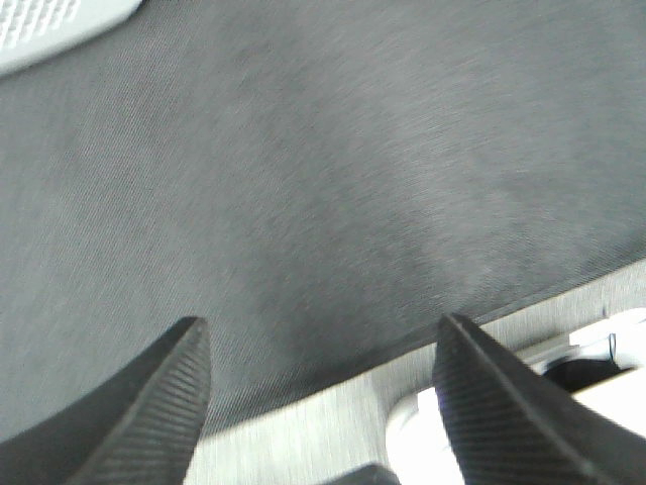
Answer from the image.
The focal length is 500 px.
Tell me the distance from the camera to the spot at (550, 81). I need it in centimetres.

34.4

Tell me the distance from the camera to the spot at (98, 452). I need it in centimetres.

6.6

Tell me the distance from the camera to the spot at (351, 465). I need it in centimetres.

29.6

Tell me the distance from the camera to the spot at (636, 90). I need it in centimetres.

34.0

